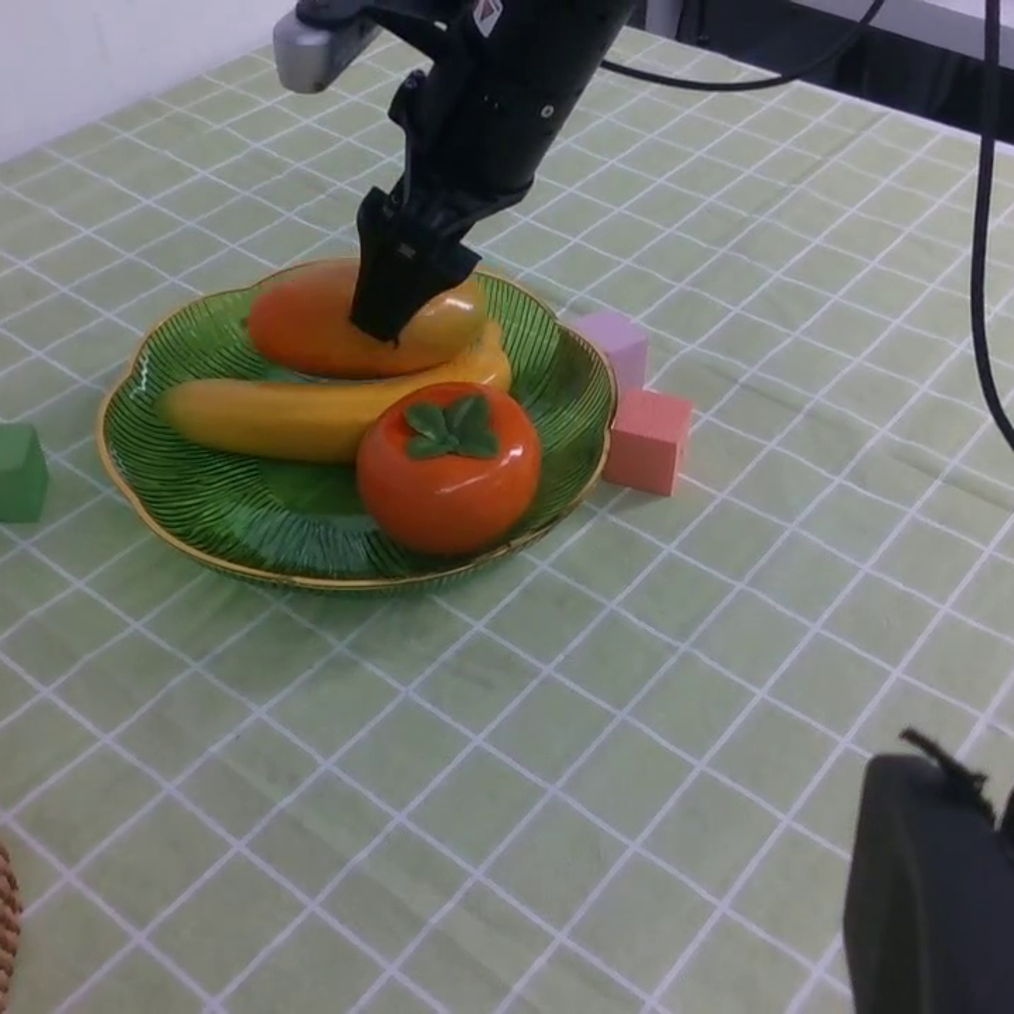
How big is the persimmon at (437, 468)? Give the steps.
True size ≈ 8.8 cm
Endpoints: (355, 468), (540, 468)
Size in pixels = 540 - 355 = 185 px
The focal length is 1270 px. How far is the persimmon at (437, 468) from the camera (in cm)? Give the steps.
Depth = focal length * true size / size in pixels = 1270 * 8.8 / 185 = 60.4 cm
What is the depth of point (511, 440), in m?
0.602
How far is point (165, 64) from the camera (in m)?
0.998
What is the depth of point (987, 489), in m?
0.673
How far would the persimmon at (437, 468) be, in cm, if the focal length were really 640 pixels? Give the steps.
Depth = focal length * true size / size in pixels = 640 * 8.8 / 185 = 30.4 cm
